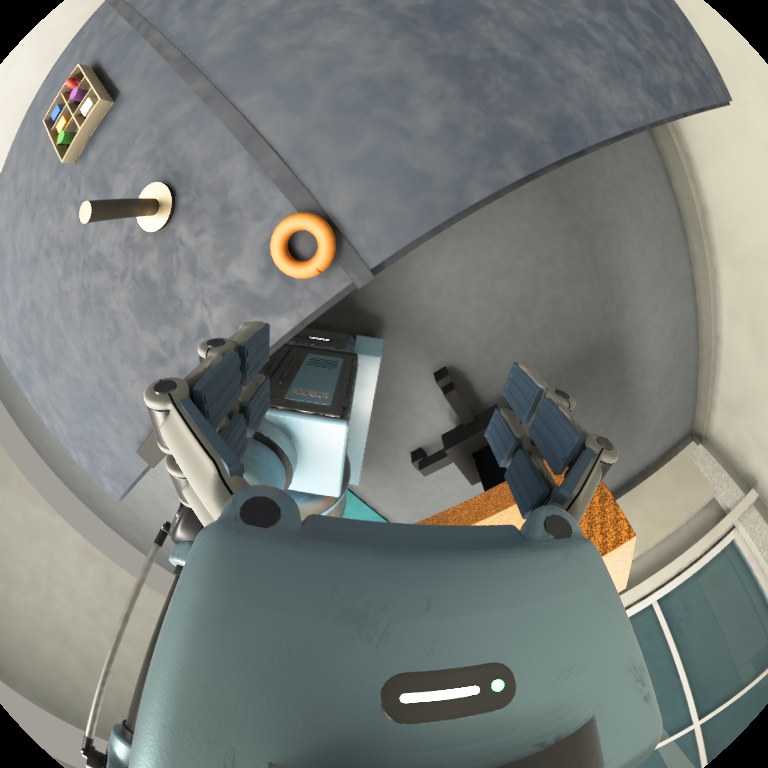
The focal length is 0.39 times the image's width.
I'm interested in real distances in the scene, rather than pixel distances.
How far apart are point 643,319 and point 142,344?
1.791m

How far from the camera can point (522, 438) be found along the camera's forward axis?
5.30 inches

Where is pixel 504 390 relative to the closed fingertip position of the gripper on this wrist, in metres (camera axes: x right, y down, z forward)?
(0.060, 0.003, -0.001)

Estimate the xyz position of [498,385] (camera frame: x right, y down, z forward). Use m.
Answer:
(0.490, 0.006, 1.226)

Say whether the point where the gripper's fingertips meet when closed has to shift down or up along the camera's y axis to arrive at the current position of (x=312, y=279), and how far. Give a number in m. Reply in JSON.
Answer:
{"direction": "up", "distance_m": 0.121}

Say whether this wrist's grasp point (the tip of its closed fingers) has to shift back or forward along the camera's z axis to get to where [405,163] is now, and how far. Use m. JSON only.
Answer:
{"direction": "forward", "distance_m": 0.115}

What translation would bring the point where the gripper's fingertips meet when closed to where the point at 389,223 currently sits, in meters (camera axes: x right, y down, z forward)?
(0.004, -0.176, 0.150)

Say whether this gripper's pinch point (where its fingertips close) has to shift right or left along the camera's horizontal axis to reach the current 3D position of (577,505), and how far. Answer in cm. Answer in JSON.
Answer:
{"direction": "right", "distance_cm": 5.0}

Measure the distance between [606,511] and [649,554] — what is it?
1.694 meters

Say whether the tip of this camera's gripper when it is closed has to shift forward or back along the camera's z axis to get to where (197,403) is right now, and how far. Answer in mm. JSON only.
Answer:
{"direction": "back", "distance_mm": 69}

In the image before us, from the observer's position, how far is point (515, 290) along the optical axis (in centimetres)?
102.7

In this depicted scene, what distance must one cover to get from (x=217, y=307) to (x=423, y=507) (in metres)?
1.567

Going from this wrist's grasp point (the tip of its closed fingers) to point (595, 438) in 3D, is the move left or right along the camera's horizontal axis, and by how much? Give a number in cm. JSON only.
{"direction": "right", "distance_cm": 7.4}

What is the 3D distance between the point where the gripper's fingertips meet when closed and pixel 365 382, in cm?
89.5

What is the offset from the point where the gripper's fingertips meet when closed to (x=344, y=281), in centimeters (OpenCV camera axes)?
(-4.8, -11.8, 18.2)

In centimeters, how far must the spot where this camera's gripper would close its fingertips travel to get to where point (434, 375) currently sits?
104.5

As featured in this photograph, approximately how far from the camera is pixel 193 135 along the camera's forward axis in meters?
0.226

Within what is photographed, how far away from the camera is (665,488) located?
4.274 ft

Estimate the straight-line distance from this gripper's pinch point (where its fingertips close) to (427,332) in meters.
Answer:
0.997

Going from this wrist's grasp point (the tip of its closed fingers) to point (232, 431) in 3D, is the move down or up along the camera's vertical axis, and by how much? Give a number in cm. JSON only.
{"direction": "down", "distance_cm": 1.8}
